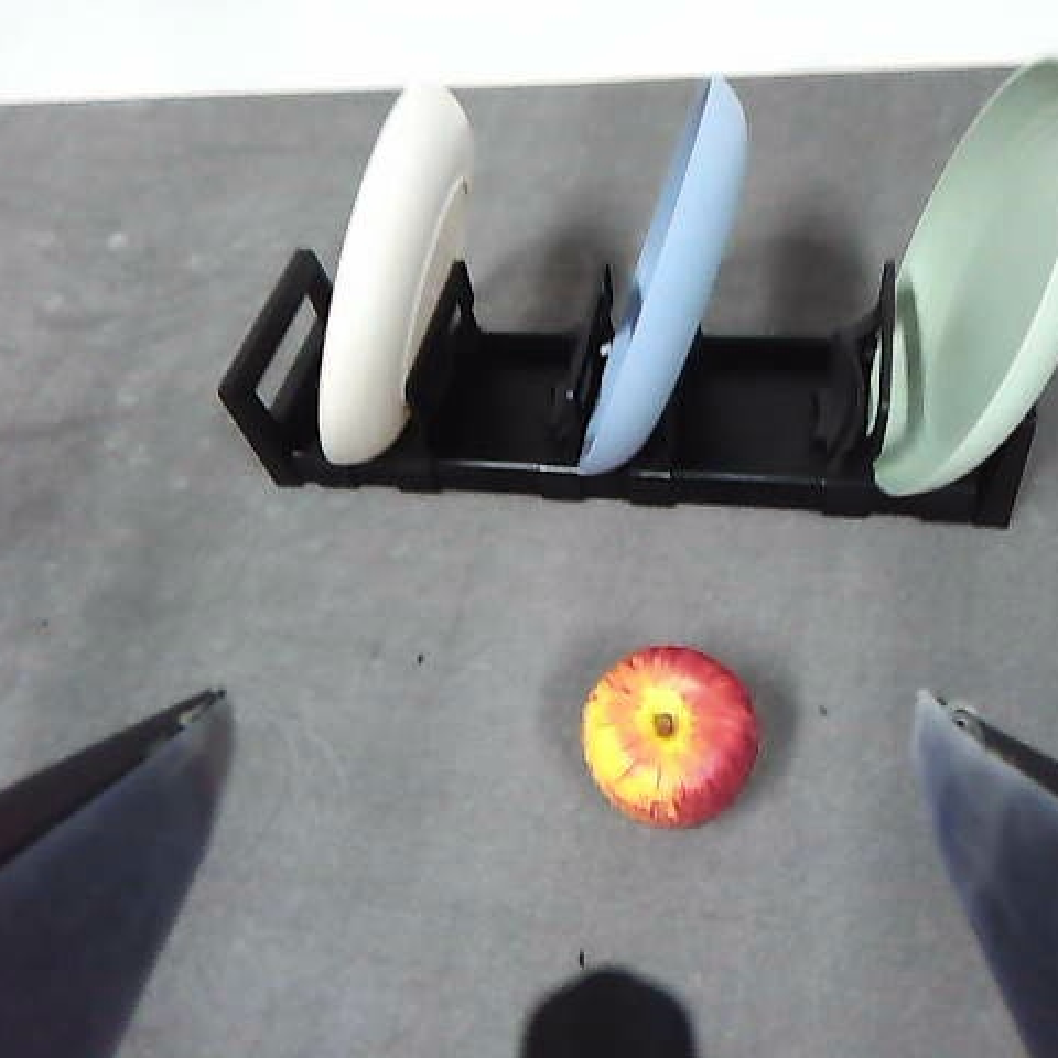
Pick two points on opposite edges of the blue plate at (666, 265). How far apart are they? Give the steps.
Actual size ≈ 17.3 cm
Edge pixels: (603, 473), (737, 98)
Size in the image = √((737 - 603)² + (473 - 98)²) = 398 px
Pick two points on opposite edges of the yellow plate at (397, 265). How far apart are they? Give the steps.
Actual size ≈ 18.3 cm
Edge pixels: (335, 464), (451, 94)
Size in the image = √((451 - 335)² + (464 - 94)²) = 388 px
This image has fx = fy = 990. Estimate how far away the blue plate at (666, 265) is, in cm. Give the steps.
Distance from the camera = focal length · actual size / size in the image = 990 · 17.3 / 398 = 43.0 cm
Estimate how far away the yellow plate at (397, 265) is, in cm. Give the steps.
Distance from the camera = focal length · actual size / size in the image = 990 · 18.3 / 388 = 46.7 cm
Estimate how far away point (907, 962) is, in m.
0.384
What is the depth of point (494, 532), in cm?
53.7
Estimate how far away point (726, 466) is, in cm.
53.4
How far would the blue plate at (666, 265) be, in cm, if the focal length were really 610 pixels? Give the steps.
Distance from the camera = focal length · actual size / size in the image = 610 · 17.3 / 398 = 26.5 cm
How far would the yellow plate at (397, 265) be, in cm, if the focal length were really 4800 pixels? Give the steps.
Distance from the camera = focal length · actual size / size in the image = 4800 · 18.3 / 388 = 226.4 cm
